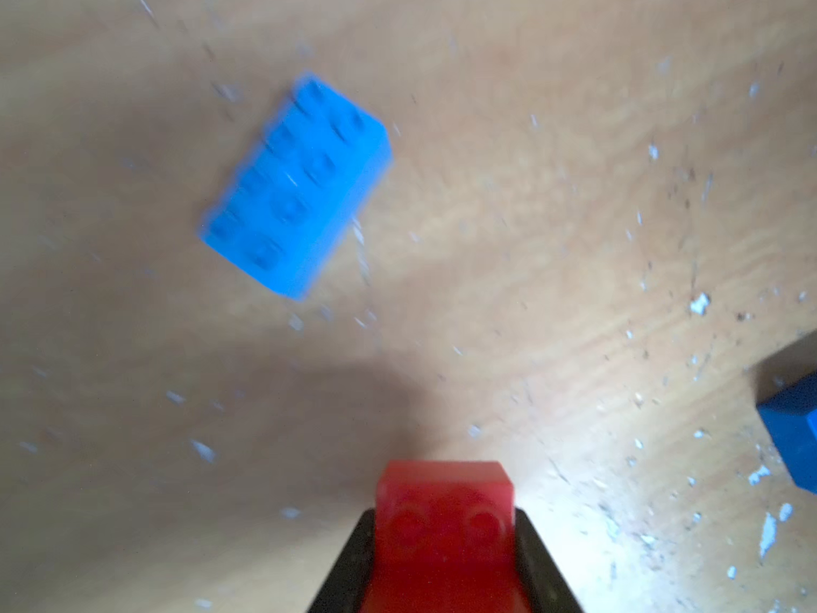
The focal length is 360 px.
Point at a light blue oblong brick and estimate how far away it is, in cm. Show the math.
Pixel: (297, 187)
Edge pixels: (245, 272), (356, 105)
Apparent size = √((356 − 245)² + (272 − 105)²) = 201 px
True size ≈ 6.3 cm
Distance from the camera = focal length × true size ÷ apparent size = 360 × 6.3 ÷ 201 = 11.3 cm
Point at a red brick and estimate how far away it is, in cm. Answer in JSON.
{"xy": [445, 552], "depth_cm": 7.6}
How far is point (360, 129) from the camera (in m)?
0.119
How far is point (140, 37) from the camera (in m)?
0.138
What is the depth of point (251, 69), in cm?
13.8
